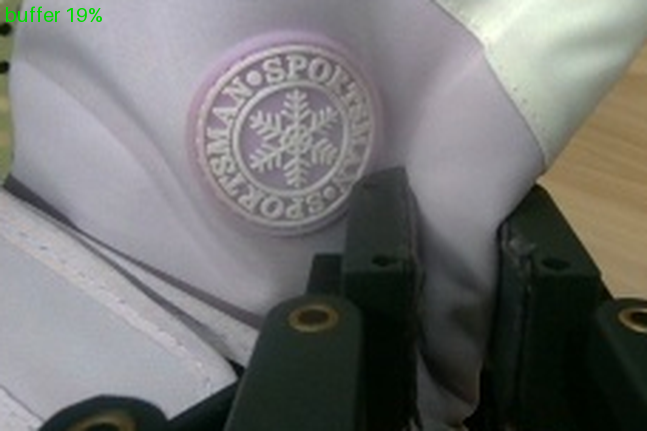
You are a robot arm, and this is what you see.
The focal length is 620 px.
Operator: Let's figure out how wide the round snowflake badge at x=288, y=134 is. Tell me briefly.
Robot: Around 24 mm across.
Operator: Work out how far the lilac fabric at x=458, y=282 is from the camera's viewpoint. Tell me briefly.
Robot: About 91 mm from the camera.
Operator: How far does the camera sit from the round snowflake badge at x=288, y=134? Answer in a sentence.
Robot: The depth is 86 mm.
